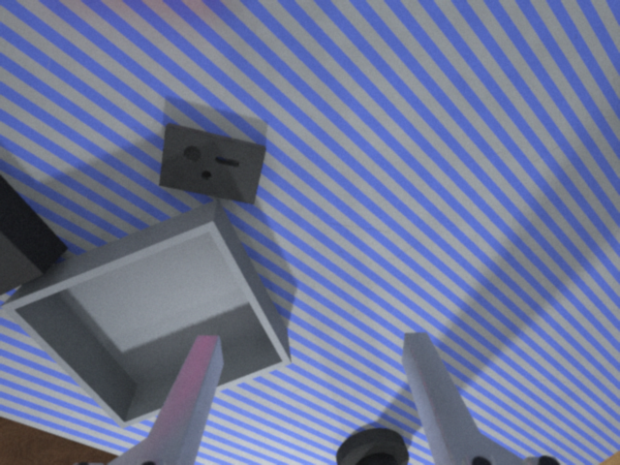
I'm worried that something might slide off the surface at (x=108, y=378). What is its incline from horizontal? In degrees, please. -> about 90°
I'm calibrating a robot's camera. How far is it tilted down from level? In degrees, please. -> about 63°
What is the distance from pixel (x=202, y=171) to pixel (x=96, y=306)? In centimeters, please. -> about 16 centimetres
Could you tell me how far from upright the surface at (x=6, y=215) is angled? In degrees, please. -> about 0°
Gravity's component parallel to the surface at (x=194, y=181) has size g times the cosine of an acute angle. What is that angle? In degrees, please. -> about 90°
